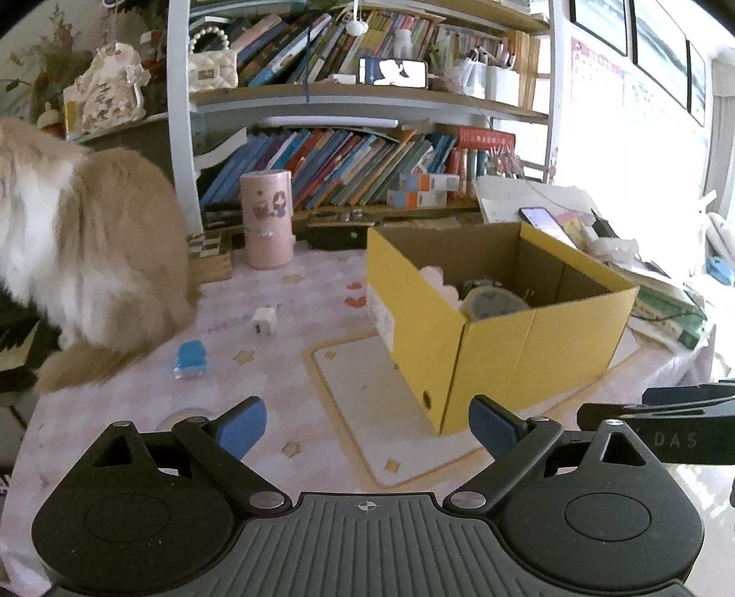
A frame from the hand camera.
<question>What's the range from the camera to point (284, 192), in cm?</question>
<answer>52.3 cm from the camera.</answer>
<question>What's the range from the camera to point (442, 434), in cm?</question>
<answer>27.8 cm from the camera.</answer>
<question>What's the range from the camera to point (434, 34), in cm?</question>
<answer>62.0 cm from the camera.</answer>
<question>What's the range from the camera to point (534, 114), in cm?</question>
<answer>74.3 cm from the camera.</answer>
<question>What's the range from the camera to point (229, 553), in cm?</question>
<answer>4.4 cm from the camera.</answer>
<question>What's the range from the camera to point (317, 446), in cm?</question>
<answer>27.0 cm from the camera.</answer>
